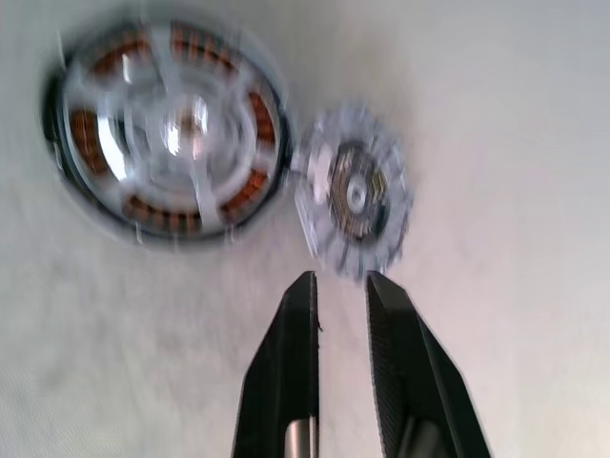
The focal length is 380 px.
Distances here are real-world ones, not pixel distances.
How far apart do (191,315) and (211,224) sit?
1.44 inches

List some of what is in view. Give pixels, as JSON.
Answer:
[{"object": "spoked rotor", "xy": [182, 129]}]

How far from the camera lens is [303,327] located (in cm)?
7.6

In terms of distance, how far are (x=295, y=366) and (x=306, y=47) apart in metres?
0.148

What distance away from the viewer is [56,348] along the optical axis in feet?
0.400

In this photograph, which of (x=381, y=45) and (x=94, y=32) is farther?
(x=381, y=45)

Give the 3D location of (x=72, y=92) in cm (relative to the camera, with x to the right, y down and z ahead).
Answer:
(-7.0, -4.1, 11.3)

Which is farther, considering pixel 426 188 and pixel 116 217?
pixel 426 188

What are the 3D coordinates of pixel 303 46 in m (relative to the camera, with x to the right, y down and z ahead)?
(0.001, -0.082, 0.169)

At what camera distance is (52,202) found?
0.122 meters

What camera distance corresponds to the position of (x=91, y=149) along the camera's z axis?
0.382ft

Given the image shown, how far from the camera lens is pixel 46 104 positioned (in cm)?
11.3

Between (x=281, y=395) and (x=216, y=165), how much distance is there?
0.301 feet

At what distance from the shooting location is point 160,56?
0.125 metres

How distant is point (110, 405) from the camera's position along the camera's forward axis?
0.127 m

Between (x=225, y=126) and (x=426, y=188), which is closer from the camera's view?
(x=225, y=126)

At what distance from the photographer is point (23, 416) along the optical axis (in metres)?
0.116

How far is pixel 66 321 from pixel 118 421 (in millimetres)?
39
